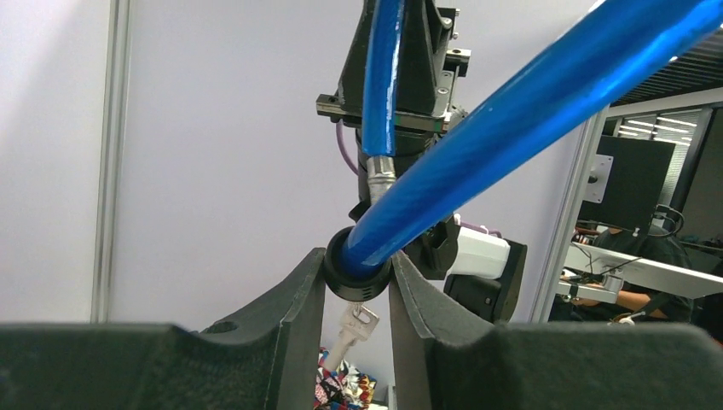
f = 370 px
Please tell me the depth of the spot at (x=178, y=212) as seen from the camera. about 86.5 cm
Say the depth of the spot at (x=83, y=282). about 84.4 cm
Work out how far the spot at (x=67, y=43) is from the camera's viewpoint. about 70.2 cm
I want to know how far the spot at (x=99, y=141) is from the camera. about 82.1 cm
